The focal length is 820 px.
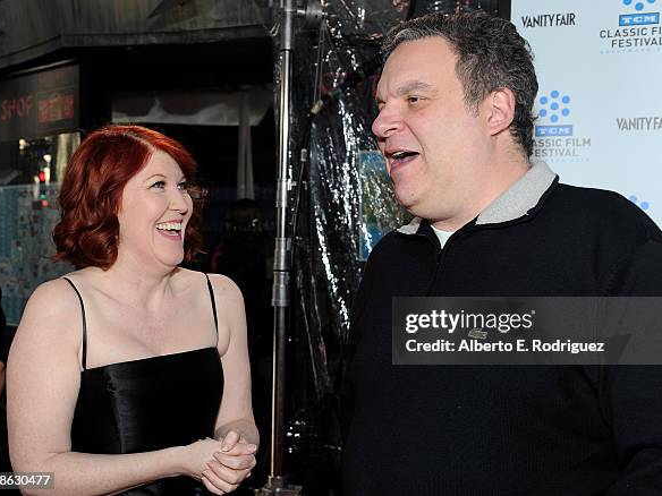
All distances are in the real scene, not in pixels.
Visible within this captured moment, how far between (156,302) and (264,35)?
8.04ft

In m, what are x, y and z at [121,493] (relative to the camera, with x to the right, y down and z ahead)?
(-0.47, 0.56, 1.85)

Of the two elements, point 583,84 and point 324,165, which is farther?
point 324,165

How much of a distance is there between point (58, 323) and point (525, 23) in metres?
1.52

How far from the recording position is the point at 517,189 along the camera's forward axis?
1.57 m

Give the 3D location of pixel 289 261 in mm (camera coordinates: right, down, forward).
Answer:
(-144, 45, 2844)

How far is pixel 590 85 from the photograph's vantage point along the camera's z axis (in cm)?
228

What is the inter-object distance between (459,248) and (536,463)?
1.38ft

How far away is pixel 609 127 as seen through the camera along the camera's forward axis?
7.41 ft

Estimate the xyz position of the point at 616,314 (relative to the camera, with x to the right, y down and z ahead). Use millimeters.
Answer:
(483, 112, 1384)

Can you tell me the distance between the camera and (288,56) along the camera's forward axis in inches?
110

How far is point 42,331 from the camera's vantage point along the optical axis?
1.80 m

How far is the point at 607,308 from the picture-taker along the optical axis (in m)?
1.40

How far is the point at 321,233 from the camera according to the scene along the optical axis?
125 inches

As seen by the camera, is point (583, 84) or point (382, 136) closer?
point (382, 136)

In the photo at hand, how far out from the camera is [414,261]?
5.58ft

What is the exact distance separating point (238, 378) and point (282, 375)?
0.67m

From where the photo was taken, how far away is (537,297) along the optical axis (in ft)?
4.82

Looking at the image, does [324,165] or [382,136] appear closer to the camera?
[382,136]

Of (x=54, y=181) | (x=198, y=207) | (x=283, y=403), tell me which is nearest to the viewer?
(x=198, y=207)

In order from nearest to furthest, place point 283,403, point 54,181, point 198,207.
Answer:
point 198,207 < point 283,403 < point 54,181

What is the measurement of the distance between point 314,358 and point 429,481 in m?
1.71

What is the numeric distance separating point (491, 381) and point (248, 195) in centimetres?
380
